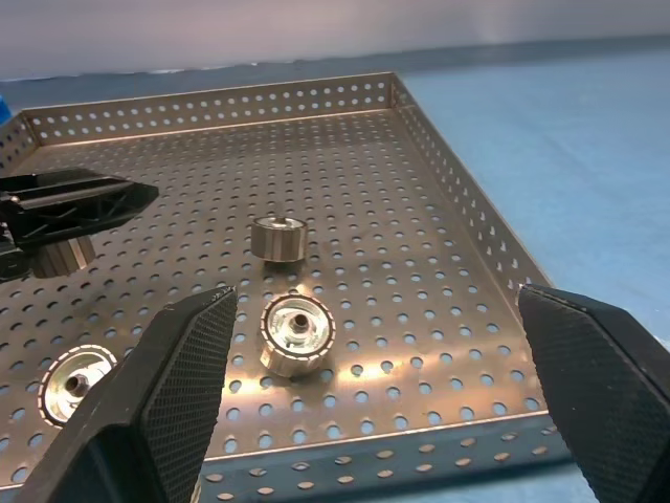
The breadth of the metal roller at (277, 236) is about 3.3 cm.
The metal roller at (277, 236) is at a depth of 24.5 cm.
